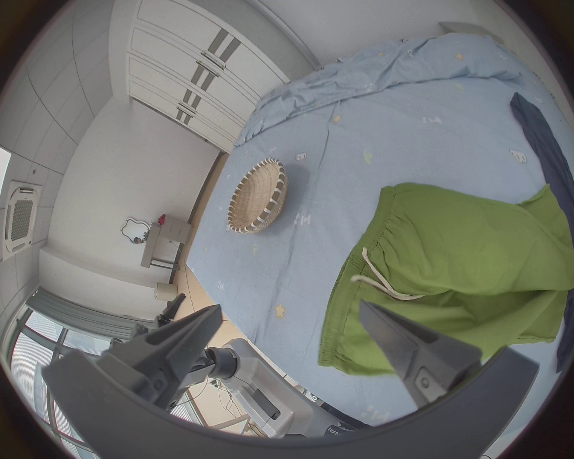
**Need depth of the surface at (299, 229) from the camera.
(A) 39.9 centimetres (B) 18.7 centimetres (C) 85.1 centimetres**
A

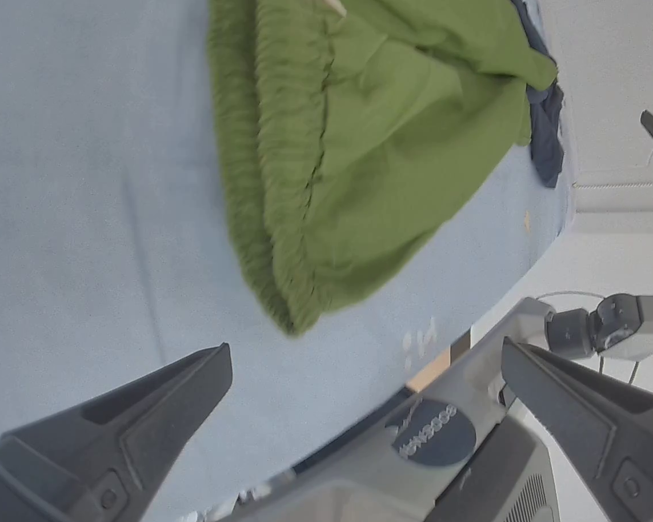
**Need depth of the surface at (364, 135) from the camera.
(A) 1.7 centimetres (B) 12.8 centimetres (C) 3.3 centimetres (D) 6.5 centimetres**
B

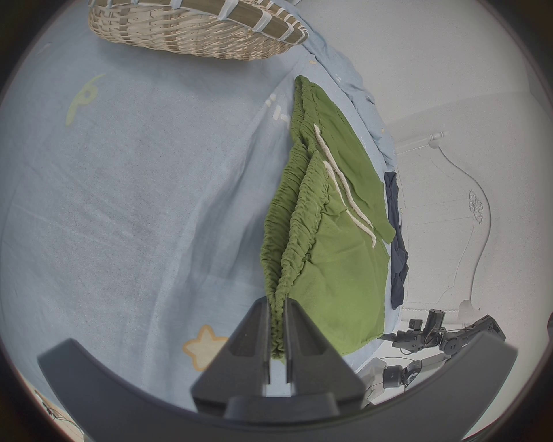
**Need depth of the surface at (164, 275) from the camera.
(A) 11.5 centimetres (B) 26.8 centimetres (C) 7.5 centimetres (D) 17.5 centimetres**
C

